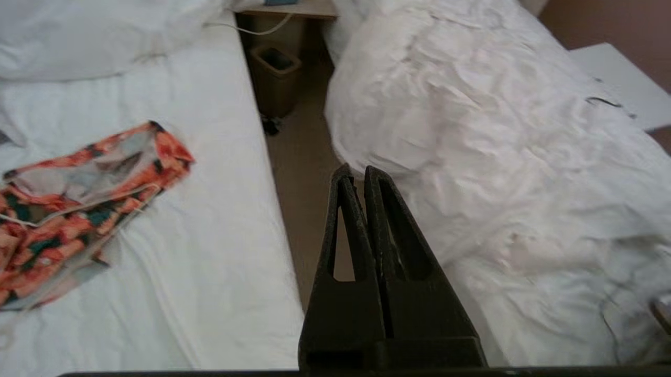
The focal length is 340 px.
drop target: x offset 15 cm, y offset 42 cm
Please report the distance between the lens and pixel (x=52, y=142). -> ~0.778 meters
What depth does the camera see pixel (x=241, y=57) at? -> ~1.101 meters
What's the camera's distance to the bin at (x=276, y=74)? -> ~1.481 meters
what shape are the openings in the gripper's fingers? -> they're long and narrow, tapering toward the tips.
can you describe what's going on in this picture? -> it's a bedroom seen from a gripper, with its black jaws pointing into the gap between two beds covered in white bedding. a patterned orange and black piece of fabric lies on the left bed, and the bedding on the right is rumpled. there's a small bin on the floor at the far end of the gap.
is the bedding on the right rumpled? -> yes, it's all bunched up
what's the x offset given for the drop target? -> the x offset is 15 cm.
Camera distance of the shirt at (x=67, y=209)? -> ~0.642 meters
